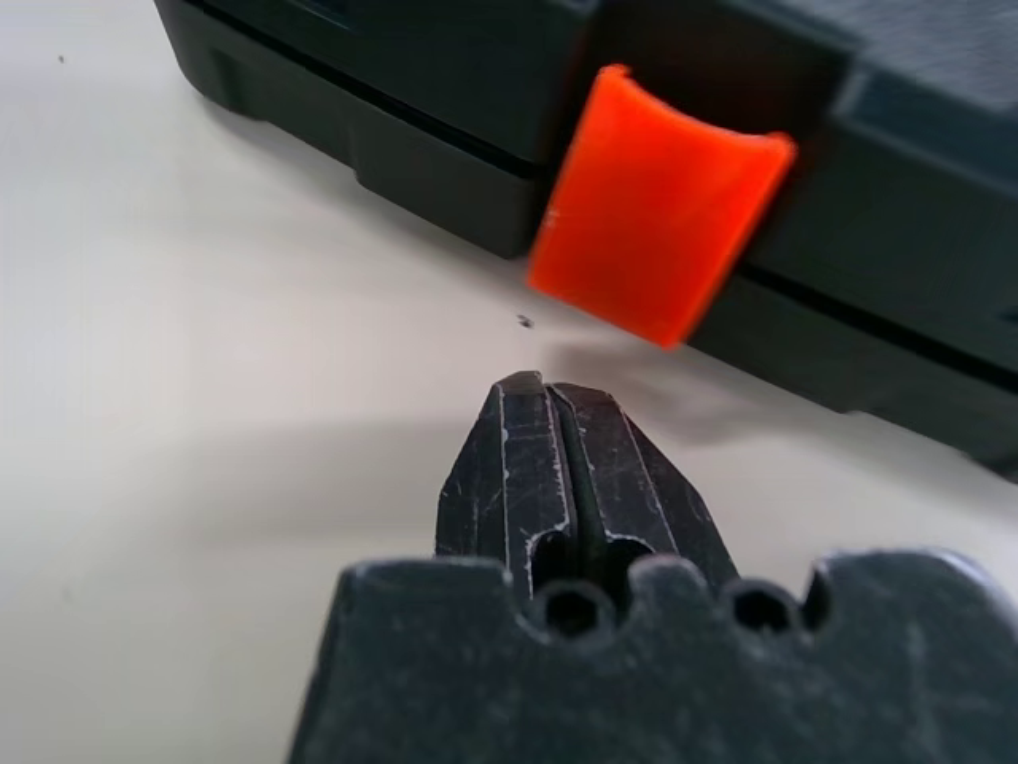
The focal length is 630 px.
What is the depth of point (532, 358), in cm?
12.4
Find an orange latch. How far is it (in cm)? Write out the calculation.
Location: (657, 204)
Edge pixels: (609, 321), (694, 118)
Apparent size = sqrt((694 - 609)**2 + (321 - 118)**2) = 220 px
Physical size ~ 3.6 cm
Distance = focal length * physical size / apparent size = 630 * 3.6 / 220 = 10.3 cm
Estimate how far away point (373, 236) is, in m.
0.14
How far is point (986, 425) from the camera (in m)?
0.12
